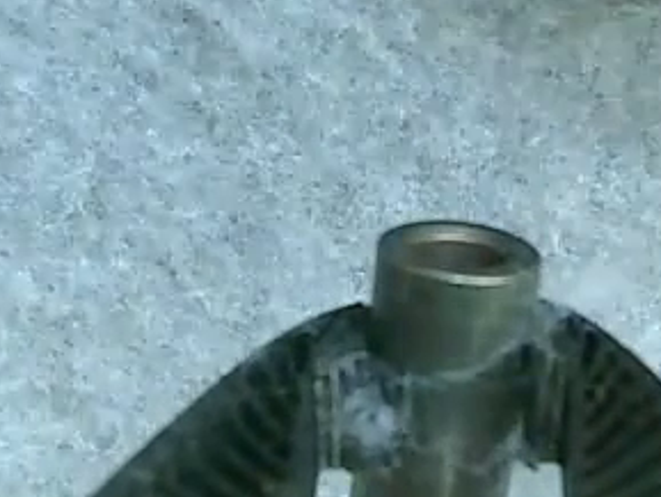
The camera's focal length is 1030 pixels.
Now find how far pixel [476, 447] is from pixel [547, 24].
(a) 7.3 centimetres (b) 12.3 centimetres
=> (b)
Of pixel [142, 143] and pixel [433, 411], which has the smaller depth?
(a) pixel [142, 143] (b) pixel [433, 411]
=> (b)
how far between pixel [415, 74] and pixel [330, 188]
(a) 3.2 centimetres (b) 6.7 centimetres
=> (a)
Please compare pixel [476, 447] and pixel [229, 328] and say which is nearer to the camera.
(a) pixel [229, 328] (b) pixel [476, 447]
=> (b)
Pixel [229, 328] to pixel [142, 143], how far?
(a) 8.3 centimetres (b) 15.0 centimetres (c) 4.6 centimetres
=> (c)
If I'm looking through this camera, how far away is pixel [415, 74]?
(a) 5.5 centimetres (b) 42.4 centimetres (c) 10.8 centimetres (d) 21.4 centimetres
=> (d)
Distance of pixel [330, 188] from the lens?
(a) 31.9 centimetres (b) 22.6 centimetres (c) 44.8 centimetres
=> (b)
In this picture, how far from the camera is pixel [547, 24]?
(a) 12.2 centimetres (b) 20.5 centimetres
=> (b)
